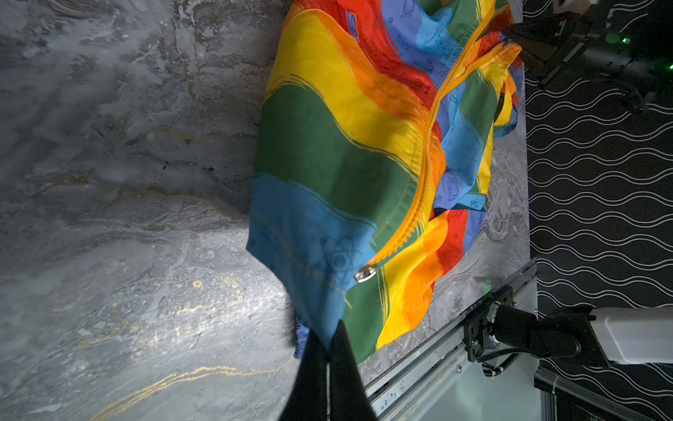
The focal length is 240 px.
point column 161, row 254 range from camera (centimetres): 16
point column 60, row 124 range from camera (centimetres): 13
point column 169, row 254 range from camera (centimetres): 16
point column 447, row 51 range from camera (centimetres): 27
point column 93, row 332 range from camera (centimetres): 14
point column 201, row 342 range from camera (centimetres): 17
